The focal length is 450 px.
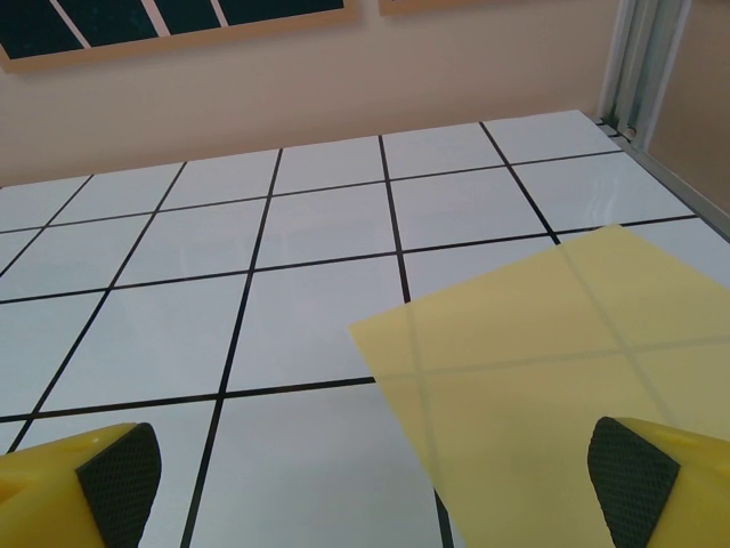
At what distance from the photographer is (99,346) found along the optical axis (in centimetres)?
26.4

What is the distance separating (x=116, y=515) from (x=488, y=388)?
166mm

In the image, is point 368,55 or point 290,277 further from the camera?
point 368,55

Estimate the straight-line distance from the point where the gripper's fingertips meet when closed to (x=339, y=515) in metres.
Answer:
0.100

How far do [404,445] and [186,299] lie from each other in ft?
0.564

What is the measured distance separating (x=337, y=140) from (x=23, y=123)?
31.1cm

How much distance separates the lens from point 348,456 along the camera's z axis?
0.193 meters

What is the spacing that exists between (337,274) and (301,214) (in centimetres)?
8.5

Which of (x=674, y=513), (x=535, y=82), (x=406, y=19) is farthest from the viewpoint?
(x=535, y=82)

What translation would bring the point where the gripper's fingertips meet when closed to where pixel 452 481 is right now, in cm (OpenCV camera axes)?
(3.3, 4.6, 8.6)

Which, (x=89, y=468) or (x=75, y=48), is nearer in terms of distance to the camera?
(x=89, y=468)

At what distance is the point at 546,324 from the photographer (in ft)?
0.775

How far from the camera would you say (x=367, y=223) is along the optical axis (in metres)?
0.330

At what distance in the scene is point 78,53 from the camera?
406 mm

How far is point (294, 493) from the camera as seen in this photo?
0.601 ft

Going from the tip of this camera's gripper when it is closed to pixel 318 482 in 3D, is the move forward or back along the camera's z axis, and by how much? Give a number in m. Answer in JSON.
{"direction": "forward", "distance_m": 0.092}

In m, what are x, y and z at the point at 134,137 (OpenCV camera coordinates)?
(-0.235, -0.144, 0.457)

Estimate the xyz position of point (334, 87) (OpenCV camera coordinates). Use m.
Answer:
(-0.029, -0.186, 0.437)

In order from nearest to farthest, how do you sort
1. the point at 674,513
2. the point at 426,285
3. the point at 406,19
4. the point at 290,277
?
the point at 674,513 < the point at 426,285 < the point at 290,277 < the point at 406,19

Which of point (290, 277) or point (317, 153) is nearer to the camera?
point (290, 277)

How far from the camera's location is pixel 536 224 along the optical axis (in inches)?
11.97

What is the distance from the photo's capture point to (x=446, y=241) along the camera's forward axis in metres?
0.302

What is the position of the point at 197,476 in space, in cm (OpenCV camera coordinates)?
(-7.2, 8.6, 19.4)

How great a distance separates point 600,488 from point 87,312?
0.304 metres

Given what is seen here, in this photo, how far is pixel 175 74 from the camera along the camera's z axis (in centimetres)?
42.2

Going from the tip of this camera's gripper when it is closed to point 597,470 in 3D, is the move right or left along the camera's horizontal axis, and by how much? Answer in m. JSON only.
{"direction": "right", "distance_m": 0.046}

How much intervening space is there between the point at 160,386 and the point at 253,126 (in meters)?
0.306
